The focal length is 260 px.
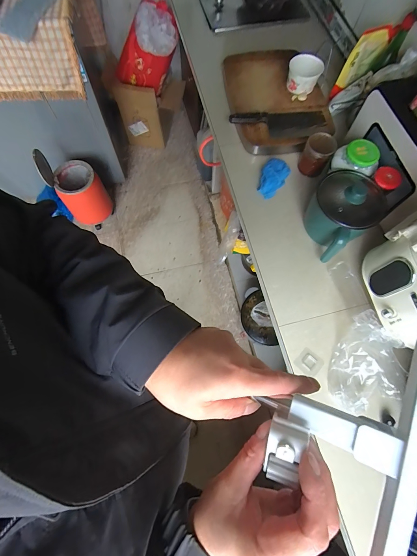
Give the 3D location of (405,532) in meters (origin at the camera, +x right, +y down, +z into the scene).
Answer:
(0.125, 0.161, 0.166)

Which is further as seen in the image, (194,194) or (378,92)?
(194,194)

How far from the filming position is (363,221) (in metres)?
0.612

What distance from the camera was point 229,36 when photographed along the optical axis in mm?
1098

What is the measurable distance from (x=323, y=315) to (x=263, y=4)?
4.141 ft

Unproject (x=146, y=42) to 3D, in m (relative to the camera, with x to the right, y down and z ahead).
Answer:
(-0.281, -1.065, 1.182)

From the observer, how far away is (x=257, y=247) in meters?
0.740

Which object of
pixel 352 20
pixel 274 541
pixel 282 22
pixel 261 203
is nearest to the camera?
pixel 274 541

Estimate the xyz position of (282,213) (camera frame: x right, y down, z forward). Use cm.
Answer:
(21.5, -18.9, 76.2)

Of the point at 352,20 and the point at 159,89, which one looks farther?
the point at 159,89

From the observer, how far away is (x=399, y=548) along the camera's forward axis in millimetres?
165

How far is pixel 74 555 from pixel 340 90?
3.978 ft

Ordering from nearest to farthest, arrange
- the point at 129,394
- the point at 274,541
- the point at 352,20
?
1. the point at 274,541
2. the point at 129,394
3. the point at 352,20

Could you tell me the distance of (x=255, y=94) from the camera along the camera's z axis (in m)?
0.861

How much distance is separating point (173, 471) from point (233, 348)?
6.96 inches

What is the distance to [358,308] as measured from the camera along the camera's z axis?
26.21 inches

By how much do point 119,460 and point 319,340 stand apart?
543 mm

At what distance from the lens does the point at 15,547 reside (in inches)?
5.85

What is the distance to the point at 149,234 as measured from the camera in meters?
1.546

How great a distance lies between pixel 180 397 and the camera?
210 mm

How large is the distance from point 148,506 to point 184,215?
4.831 ft

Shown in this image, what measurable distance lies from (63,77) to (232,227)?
3.134 ft

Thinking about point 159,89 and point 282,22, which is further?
point 159,89
